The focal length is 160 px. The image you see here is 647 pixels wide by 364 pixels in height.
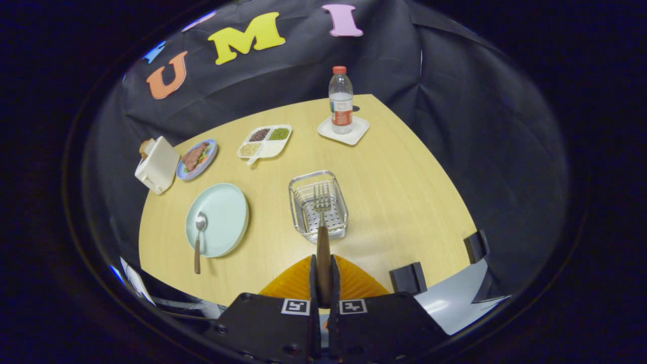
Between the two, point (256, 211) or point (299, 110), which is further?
point (299, 110)

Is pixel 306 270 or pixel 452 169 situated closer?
pixel 306 270

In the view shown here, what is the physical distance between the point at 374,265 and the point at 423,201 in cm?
18.1

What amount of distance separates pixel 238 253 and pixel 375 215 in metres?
0.29

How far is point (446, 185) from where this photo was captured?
31.9 centimetres

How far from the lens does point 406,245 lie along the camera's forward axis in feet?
0.83

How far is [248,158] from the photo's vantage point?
1.451ft

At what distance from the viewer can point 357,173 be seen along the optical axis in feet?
1.20

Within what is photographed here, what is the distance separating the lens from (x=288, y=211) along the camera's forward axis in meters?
0.32

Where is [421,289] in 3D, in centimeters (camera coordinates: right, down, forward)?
(15.0, 19.1, 17.6)

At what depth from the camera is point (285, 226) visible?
11.94 inches

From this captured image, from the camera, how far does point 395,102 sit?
778 millimetres

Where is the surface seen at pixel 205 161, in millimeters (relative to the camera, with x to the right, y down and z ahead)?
(-405, -95, 421)

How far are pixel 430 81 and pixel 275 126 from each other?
80.1 centimetres

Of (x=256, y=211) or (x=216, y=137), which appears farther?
(x=216, y=137)

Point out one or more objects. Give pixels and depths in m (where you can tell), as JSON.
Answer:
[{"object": "wire cutlery holder", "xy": [317, 182]}, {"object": "round wooden table", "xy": [404, 202], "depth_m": 0.308}, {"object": "fork", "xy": [322, 217]}, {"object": "white toaster", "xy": [157, 164]}, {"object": "water bottle", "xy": [341, 100]}, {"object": "spoon", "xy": [198, 237], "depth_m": 0.282}]

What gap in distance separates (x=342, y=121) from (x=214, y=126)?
0.77 m

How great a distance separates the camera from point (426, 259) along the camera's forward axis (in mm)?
228
